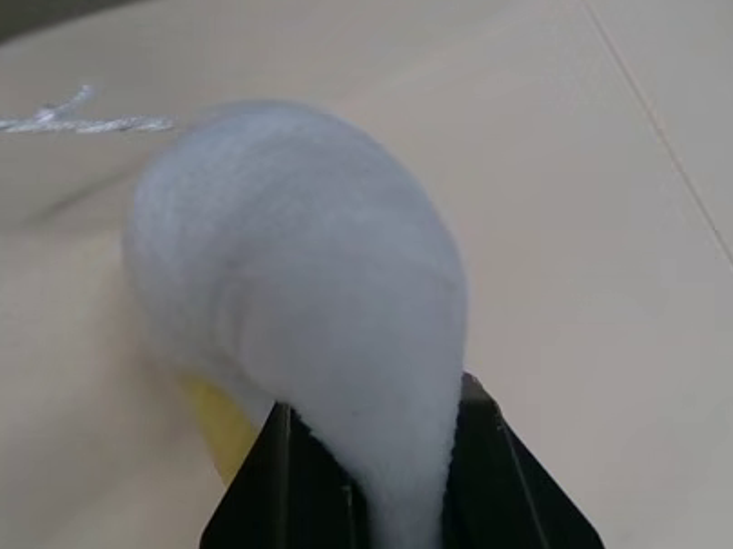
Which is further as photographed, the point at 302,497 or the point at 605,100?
the point at 605,100

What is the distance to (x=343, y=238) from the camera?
0.249ft

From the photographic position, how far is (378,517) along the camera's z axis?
65 millimetres

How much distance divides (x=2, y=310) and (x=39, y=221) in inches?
0.62

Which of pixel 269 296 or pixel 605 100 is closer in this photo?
pixel 269 296

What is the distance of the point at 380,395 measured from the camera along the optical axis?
6.8 cm

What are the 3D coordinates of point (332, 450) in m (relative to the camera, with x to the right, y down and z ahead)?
(-0.003, 0.017, 0.067)

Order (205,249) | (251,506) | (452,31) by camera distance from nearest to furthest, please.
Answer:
(251,506) → (205,249) → (452,31)

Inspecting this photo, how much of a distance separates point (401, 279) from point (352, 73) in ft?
0.349

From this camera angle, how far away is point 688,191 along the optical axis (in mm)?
240

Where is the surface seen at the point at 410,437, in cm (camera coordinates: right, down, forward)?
(0.4, 1.5, 6.7)

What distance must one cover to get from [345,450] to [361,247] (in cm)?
2.1

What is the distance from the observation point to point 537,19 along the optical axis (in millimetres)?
222

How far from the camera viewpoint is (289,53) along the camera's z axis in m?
0.159

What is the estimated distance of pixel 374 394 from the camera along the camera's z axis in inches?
2.68

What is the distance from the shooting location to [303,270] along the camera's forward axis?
0.075 meters
